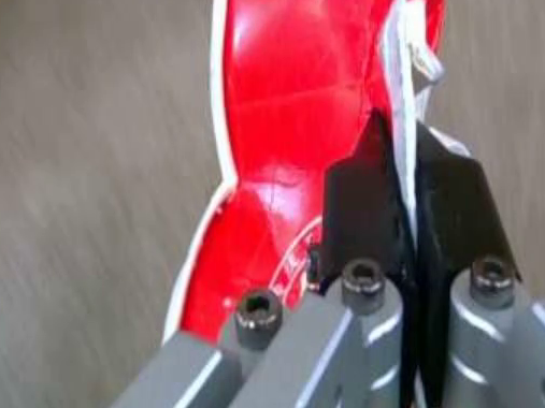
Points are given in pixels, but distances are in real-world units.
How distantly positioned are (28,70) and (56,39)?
0.105ft

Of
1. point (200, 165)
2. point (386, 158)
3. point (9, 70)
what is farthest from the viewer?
point (9, 70)

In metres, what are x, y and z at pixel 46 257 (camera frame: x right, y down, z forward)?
(-0.149, 0.026, 0.377)

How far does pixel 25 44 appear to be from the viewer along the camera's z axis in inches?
19.89

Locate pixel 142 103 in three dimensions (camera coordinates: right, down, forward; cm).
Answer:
(-10.0, -6.0, 42.1)

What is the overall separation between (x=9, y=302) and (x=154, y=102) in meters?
0.14

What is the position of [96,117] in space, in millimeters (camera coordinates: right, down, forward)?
(-136, -52, 429)

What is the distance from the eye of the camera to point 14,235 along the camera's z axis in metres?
0.40

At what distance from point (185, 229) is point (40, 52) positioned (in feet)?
0.77

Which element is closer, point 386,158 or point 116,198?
point 386,158

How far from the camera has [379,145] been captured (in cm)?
12.8

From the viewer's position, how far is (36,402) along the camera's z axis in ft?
1.08

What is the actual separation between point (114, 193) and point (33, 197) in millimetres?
67

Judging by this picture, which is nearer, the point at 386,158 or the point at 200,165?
the point at 386,158

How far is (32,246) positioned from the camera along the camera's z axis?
1.266 feet

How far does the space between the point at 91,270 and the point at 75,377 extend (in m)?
0.05

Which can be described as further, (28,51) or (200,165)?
(28,51)

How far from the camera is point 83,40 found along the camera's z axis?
483 millimetres

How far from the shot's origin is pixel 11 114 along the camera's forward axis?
46.3 centimetres

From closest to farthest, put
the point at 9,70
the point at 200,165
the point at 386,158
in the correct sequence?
the point at 386,158 → the point at 200,165 → the point at 9,70

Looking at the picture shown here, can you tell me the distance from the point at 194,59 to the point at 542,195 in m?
0.28

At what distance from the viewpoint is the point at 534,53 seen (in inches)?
12.84

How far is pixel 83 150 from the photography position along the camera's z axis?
0.42 meters
